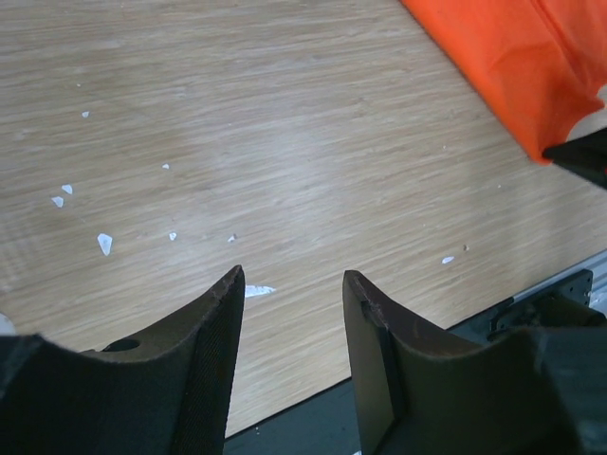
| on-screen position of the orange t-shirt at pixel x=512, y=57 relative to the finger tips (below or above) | above |
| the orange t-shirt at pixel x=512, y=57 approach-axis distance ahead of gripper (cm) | 29 |
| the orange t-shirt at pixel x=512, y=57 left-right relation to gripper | right |
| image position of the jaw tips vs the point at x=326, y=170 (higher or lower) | lower |
